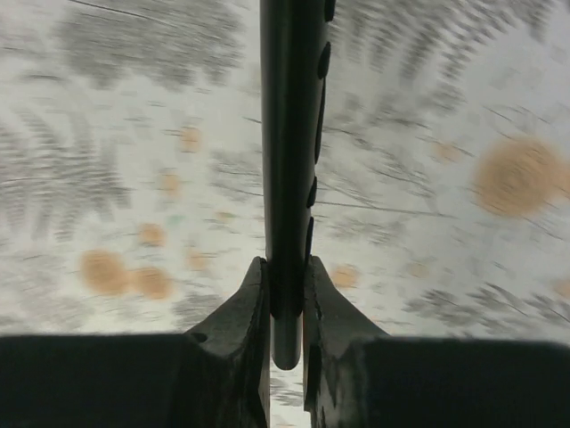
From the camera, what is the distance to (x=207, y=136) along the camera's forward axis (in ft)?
0.801

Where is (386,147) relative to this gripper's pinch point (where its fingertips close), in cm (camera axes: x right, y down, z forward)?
(5.8, -5.9, 7.6)

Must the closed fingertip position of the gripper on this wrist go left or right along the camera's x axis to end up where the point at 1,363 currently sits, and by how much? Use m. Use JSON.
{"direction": "left", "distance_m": 0.025}

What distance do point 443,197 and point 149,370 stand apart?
0.732 feet

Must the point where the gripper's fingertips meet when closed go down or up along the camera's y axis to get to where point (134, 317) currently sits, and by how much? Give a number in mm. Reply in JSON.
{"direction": "down", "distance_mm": 62}

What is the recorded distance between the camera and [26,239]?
300 millimetres

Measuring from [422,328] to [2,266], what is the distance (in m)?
0.331

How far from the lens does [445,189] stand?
8.88 inches

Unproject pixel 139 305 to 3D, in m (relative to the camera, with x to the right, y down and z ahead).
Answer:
(-0.113, 0.071, 0.299)

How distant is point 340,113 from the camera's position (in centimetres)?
22.4

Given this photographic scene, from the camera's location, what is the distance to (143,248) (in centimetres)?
28.1

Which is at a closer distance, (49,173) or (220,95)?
(220,95)

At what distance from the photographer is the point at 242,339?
73 millimetres

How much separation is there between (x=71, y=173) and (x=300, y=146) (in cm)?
24.4

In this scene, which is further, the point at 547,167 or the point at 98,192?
the point at 98,192

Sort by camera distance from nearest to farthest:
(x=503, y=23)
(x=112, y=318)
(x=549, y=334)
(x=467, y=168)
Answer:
(x=503, y=23) → (x=467, y=168) → (x=549, y=334) → (x=112, y=318)

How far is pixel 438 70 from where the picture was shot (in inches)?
8.14

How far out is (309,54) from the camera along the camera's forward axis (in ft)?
0.233

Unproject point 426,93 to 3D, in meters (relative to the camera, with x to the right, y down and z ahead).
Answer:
(0.078, -0.067, 0.211)

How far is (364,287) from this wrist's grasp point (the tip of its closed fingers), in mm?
123

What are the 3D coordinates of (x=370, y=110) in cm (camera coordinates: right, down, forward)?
(4.9, -5.9, 22.0)

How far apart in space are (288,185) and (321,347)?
38 millimetres

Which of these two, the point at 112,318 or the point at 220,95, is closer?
the point at 220,95

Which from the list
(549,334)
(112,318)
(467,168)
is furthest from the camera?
(112,318)

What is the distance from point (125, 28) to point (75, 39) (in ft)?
0.116

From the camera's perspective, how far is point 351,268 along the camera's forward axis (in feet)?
0.833

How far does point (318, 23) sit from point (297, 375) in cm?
27.2
